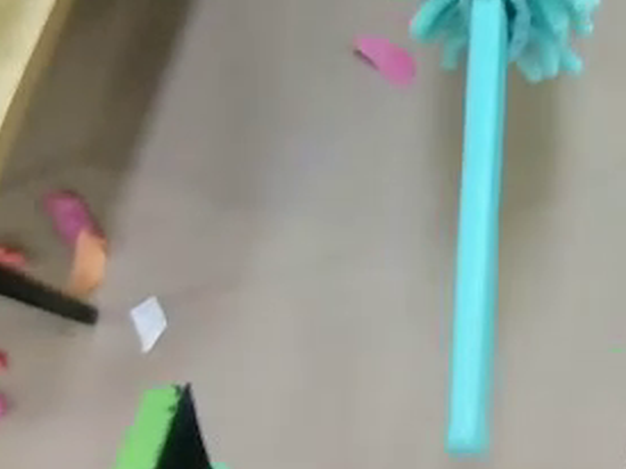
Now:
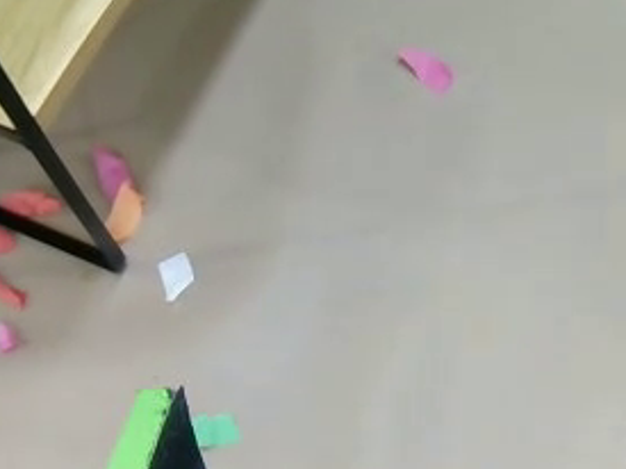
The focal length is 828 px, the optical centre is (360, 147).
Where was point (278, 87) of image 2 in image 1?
[229, 98]
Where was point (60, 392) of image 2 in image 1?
[55, 455]
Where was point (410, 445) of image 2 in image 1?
out of view
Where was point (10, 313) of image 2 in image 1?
out of view
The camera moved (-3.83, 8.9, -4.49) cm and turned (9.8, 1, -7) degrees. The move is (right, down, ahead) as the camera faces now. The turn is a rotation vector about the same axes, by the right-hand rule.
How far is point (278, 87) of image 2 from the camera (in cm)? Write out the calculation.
In image 1: (229, 98)
Lens distortion: small
Without the rotation = (229, 98) rotated by (-9.8, -1, 7) degrees = (212, 223)
Parallax in y = 223 − 87 = 136 px
Pixels from centre = 223 − 147 = 76 px
Depth = (focal length × move down − pixels from centre × move ahead) ÷ parallax = (828 × 8.9 − 76 × (-4.49)) ÷ 136 = (7369.2 − (-341.24)) ÷ 136 = 7710.44 ÷ 136 = 56.7 cm
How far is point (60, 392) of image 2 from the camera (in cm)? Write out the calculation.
In image 1: (55, 455)
Lens distortion: too large to triangulate
Estimated depth ≈ 46.1 cm
